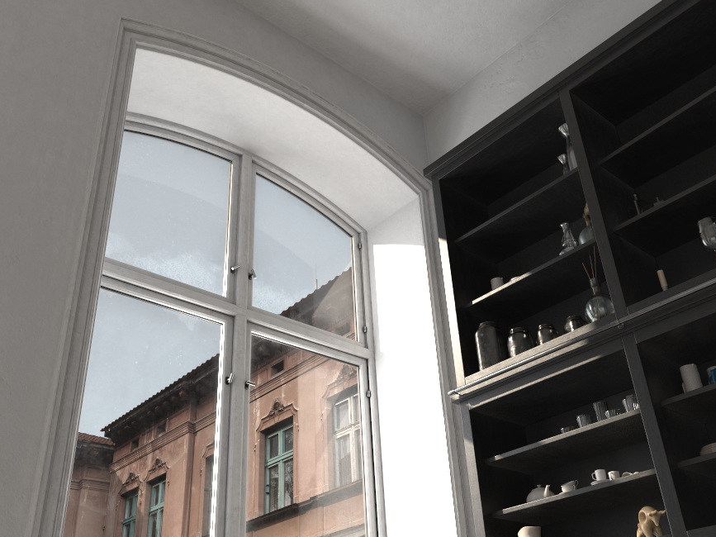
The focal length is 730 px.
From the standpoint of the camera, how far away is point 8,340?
7.67ft

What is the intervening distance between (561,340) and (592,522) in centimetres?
76

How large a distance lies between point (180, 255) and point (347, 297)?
1.09 m

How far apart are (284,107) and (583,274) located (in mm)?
1778

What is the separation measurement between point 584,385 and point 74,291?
1.98 m

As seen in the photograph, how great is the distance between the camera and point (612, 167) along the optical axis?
316 centimetres

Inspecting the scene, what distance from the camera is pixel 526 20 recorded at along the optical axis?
4142mm

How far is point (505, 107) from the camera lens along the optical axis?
4.18 metres

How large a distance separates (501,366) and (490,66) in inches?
82.9

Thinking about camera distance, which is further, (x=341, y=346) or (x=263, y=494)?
(x=341, y=346)

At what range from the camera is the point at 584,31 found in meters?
3.90

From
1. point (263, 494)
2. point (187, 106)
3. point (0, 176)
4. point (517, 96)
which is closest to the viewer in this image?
point (0, 176)

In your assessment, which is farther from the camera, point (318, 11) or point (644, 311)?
point (318, 11)

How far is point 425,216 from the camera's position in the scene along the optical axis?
4.25 metres

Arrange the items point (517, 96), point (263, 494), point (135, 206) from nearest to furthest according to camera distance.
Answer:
point (263, 494) < point (135, 206) < point (517, 96)

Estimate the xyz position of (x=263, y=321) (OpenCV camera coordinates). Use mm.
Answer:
(-482, 270, 3711)

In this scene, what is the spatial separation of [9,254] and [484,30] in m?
2.88

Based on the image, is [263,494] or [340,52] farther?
[340,52]

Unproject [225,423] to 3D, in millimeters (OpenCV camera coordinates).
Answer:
(-603, 707, 3334)

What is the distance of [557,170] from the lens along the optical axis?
369cm

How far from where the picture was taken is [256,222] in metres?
4.05

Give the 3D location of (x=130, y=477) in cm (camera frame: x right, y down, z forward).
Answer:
(-92, 84, 295)

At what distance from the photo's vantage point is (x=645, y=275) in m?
2.96
